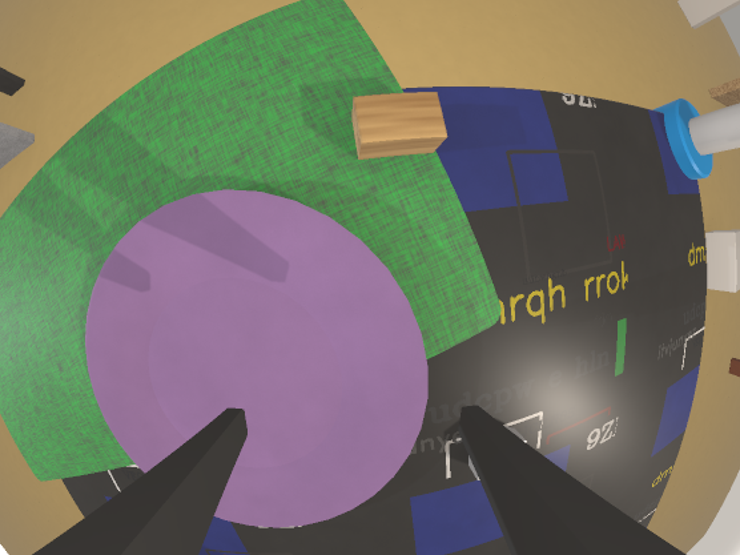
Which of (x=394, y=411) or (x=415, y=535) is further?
(x=415, y=535)

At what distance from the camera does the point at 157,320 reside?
0.574ft

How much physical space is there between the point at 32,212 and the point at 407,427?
0.35 meters

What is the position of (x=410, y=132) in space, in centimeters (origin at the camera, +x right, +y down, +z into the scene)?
(2.2, -7.5, 15.3)

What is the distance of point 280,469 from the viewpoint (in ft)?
0.62

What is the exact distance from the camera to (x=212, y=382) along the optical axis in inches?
7.13

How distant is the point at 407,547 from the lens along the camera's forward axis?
210 mm

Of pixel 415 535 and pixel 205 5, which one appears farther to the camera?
pixel 205 5

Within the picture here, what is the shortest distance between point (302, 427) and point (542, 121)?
27.3 cm

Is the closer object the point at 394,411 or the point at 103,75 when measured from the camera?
the point at 394,411

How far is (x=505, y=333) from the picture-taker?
20.0 cm

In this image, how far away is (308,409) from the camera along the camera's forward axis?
0.19 metres

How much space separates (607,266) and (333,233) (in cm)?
21.3

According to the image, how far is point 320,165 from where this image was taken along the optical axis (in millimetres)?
181

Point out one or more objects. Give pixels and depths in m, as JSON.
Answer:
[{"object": "plate", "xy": [260, 348], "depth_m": 0.182}, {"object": "block", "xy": [397, 124], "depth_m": 0.153}]

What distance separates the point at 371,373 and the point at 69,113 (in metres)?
1.45

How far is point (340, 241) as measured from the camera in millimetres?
168

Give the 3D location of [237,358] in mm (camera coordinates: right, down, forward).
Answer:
(-82, 51, 181)
